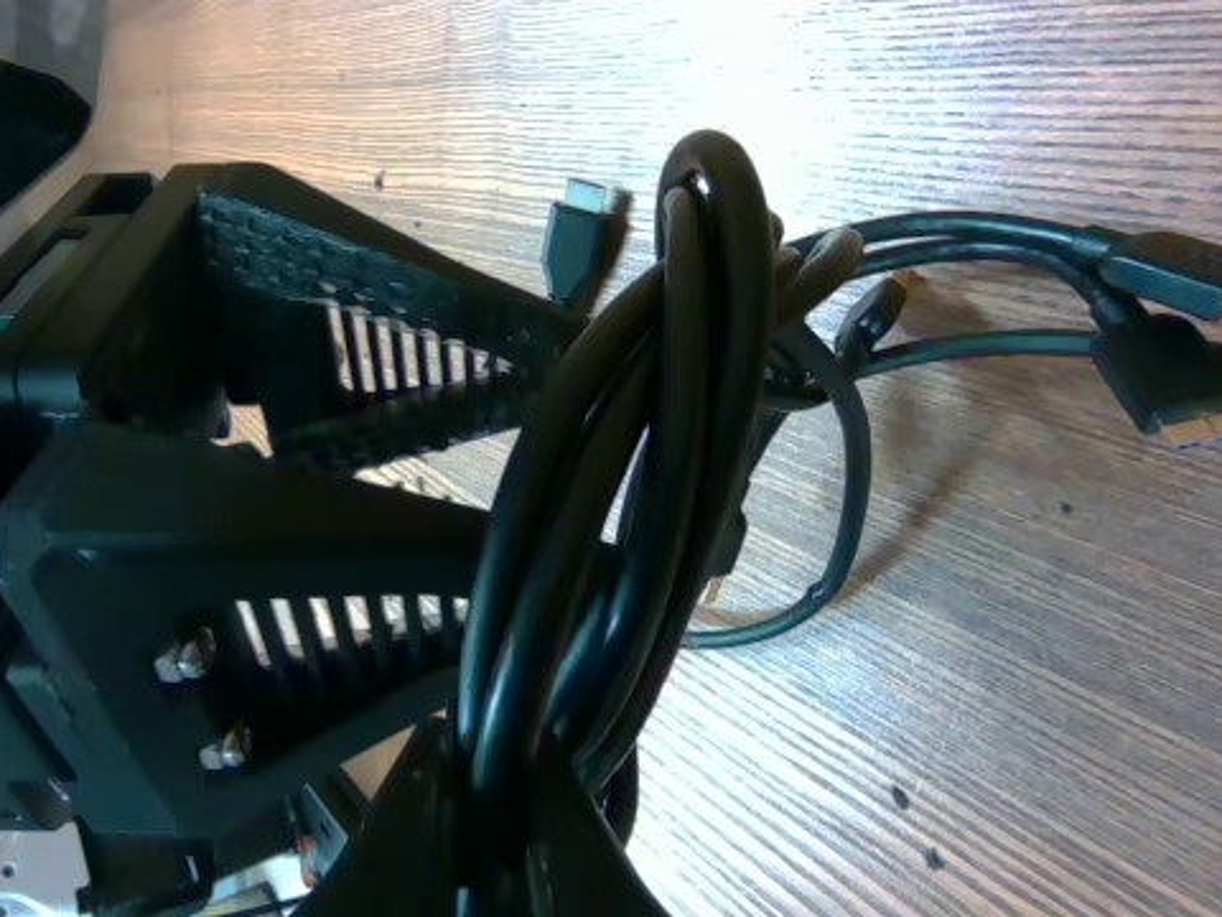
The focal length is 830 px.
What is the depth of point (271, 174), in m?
0.149
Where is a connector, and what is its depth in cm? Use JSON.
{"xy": [1174, 380], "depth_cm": 14.1}
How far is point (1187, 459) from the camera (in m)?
0.172
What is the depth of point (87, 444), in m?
0.094
